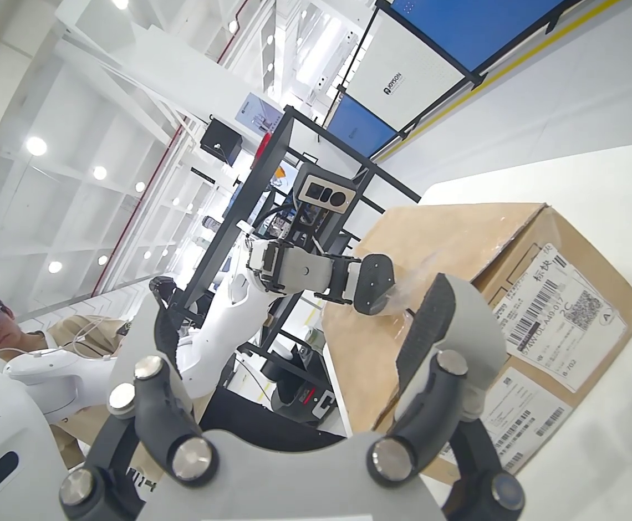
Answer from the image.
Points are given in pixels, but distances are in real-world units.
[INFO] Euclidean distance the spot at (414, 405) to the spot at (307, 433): 40 inches
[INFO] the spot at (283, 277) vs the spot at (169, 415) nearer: The spot at (169, 415)
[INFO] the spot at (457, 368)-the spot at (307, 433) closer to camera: The spot at (457, 368)
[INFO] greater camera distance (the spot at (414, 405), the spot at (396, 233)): The spot at (396, 233)
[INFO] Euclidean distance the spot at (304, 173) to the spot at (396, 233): 6 inches
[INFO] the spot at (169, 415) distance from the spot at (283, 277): 8 inches
